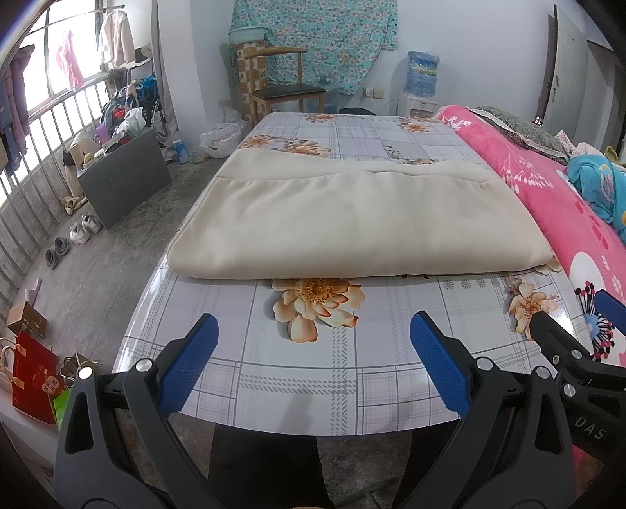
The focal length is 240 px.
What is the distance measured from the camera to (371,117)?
25.53 inches

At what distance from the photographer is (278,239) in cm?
24.4

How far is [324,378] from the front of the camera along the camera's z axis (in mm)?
181

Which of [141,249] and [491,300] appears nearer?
[491,300]

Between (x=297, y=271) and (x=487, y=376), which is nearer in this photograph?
(x=487, y=376)

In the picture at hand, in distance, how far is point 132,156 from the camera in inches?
39.88

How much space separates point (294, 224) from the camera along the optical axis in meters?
0.253

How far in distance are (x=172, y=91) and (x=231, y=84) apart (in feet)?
1.816

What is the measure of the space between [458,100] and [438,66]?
35.6 cm

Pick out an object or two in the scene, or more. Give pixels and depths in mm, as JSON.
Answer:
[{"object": "table", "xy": [297, 384], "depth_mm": 178}, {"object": "grey box", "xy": [125, 176], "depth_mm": 1035}, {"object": "large cream garment", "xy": [352, 219], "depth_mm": 247}, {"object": "wooden chair", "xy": [290, 90], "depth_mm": 1271}]

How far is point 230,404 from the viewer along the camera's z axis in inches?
6.41

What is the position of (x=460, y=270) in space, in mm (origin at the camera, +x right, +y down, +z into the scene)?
(163, 23, 232)

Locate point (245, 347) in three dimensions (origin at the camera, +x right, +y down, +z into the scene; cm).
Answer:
(-6.3, 8.9, 20.0)

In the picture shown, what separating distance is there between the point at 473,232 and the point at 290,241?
8.29 inches

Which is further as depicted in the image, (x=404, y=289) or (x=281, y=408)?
(x=404, y=289)

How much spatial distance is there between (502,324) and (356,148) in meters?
0.421

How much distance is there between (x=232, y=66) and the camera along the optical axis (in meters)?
1.482

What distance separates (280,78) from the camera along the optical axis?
1.639 metres
